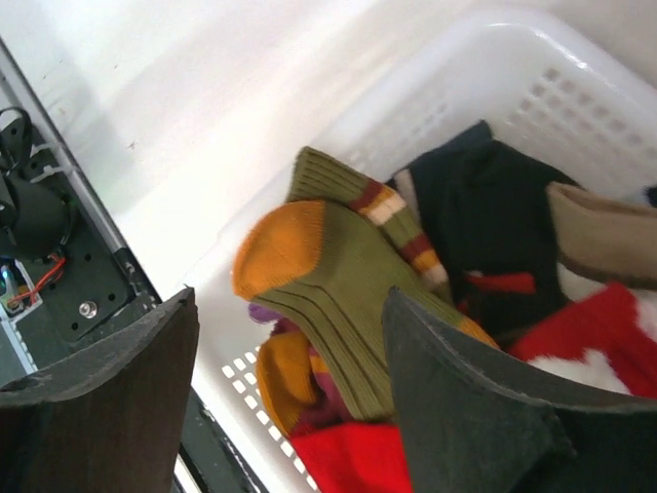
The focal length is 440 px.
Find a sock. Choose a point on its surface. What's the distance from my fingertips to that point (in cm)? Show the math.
Where the fingertips would meet: at (290, 297), depth ≈ 14.9 cm
Sock: at (319, 267), depth ≈ 24.6 cm
Ahead = object depth − fingertip depth = 24.6 − 14.9 = 9.7 cm
Right of the fingertips ≈ 1.5 cm
Down from the fingertips ≈ -0.5 cm
Total distance = √(ahead² + right² + down²) = √(9.7² + 1.5² + (-0.5)²) = 9.8 cm
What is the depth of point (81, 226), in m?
0.368
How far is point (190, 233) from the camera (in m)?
0.359
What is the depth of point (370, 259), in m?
0.250
